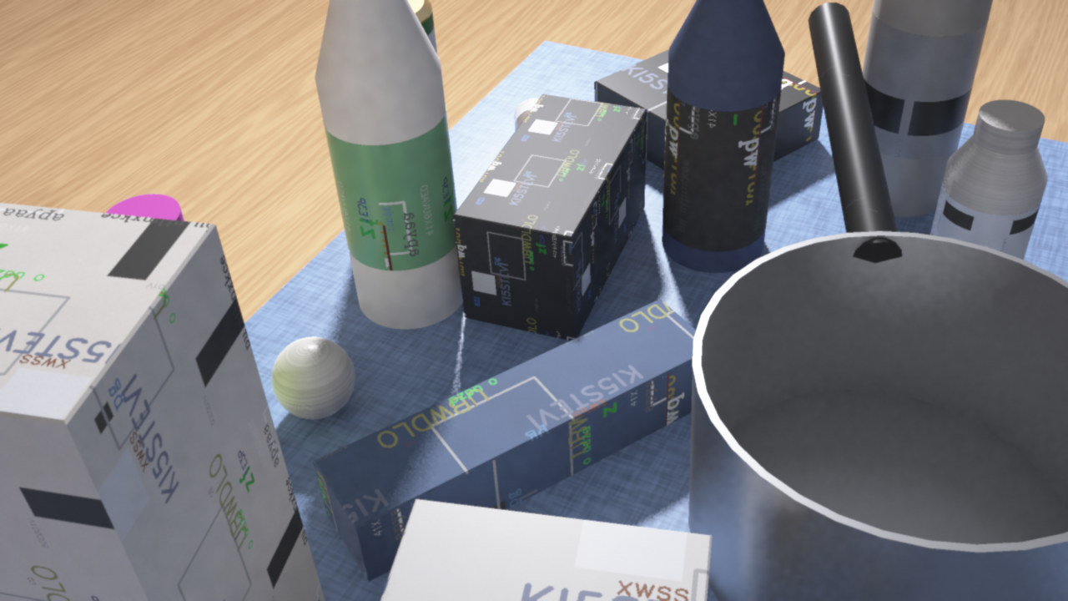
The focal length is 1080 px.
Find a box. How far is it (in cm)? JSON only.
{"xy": [512, 431], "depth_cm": 47.0}
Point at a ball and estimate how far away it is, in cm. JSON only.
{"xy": [313, 378], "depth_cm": 50.7}
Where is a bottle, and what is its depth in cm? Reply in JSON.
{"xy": [994, 180], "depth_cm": 52.5}
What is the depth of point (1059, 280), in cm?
44.1
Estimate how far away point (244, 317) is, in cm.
169.5
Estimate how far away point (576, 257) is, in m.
0.536
